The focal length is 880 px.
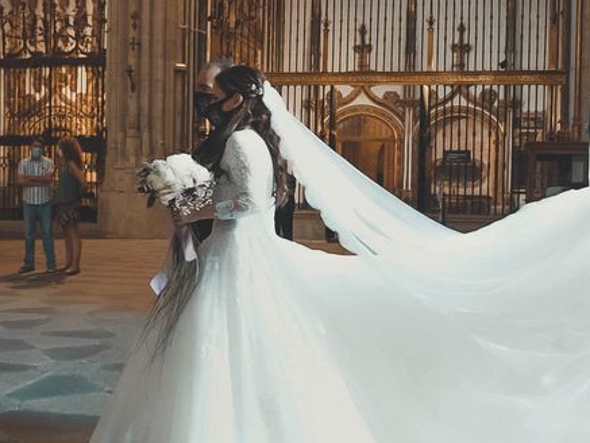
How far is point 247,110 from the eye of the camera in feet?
9.38

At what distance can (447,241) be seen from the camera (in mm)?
3153

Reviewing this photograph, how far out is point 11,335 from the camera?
594cm

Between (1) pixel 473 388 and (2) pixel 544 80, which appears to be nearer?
(1) pixel 473 388

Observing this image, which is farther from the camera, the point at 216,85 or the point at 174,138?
the point at 174,138

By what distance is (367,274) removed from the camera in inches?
118

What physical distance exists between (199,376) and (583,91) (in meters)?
11.5

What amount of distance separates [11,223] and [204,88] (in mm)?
14058

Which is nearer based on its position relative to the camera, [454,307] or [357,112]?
[454,307]

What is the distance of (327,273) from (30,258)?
726 cm

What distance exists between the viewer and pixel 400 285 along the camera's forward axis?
298cm

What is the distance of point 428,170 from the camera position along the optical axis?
1958 centimetres

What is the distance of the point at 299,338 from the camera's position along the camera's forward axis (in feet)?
9.23

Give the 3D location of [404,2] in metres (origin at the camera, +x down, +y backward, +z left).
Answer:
(-5.44, -21.91, -2.71)

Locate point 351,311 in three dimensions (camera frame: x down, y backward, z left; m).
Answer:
(0.30, -2.94, -0.19)

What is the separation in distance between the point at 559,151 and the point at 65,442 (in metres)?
5.82

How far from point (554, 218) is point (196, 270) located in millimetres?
1263

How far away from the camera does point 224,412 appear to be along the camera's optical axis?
2.68 metres

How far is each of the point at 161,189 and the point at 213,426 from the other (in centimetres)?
73

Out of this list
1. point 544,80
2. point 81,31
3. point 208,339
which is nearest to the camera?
point 208,339

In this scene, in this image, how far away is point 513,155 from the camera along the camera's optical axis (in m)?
15.6

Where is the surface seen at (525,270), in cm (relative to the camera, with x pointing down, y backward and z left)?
(17, -303, -79)

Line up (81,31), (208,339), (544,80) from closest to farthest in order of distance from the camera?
(208,339)
(544,80)
(81,31)
